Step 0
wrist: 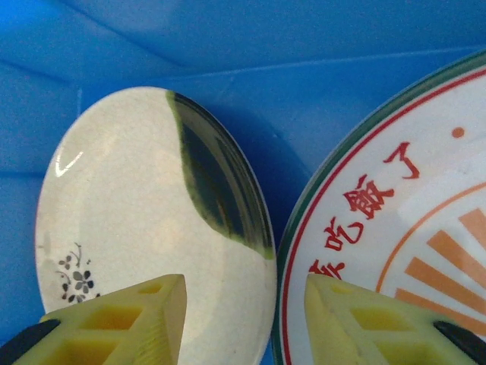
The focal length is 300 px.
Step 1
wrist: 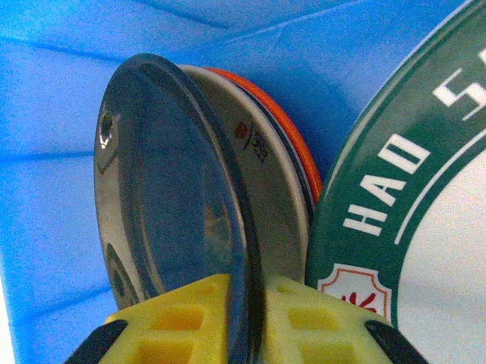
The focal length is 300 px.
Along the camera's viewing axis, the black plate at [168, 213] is 15cm out.
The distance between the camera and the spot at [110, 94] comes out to 14cm.
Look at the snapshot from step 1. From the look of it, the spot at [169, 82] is 10cm from the camera.
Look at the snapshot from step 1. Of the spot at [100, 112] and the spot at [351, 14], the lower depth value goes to the spot at [351, 14].
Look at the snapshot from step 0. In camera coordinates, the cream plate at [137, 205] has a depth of 15cm.
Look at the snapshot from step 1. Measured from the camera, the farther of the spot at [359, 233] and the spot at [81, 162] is the spot at [81, 162].
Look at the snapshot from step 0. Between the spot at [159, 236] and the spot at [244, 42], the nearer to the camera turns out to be the spot at [244, 42].
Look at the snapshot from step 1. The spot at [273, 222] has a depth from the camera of 11cm.
